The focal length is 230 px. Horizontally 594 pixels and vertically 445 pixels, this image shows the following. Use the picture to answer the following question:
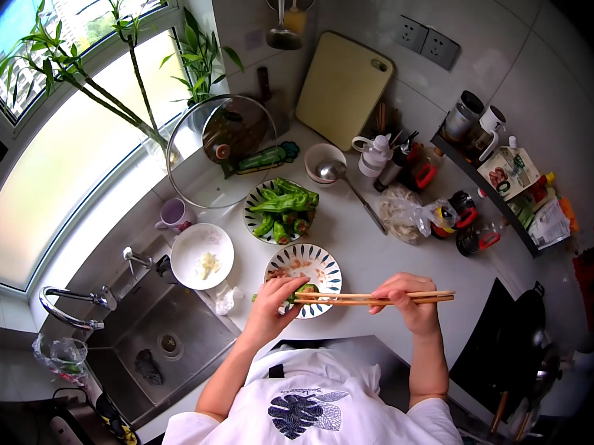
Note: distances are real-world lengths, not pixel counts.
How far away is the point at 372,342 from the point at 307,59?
95.4 cm

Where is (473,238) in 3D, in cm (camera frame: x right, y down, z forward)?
(60.7, 5.8, 60.8)

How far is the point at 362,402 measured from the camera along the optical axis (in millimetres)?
227

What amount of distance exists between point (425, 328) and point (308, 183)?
1.917ft

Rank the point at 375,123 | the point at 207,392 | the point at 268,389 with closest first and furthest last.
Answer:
1. the point at 268,389
2. the point at 207,392
3. the point at 375,123

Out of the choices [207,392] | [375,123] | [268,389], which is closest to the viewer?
[268,389]

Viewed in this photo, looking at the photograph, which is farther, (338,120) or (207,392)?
(338,120)

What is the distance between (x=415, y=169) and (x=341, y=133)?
0.291 meters

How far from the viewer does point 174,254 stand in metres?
0.616

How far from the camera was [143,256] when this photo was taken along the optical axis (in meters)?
0.649

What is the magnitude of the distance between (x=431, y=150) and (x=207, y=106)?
677 mm

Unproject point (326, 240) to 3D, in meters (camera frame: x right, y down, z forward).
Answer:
(0.089, 0.054, 0.680)

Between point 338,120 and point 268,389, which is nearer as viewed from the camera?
point 268,389

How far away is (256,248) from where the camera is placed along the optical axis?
0.635 meters

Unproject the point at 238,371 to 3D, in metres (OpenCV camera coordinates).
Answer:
(-0.102, 0.272, 0.340)

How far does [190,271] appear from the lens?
62.2cm

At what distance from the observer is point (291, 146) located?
2.621ft

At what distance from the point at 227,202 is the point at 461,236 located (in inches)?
38.53

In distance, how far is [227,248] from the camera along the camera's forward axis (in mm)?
639

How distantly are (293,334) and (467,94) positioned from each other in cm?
76.3

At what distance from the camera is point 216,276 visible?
2.047 feet

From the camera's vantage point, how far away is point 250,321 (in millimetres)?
362
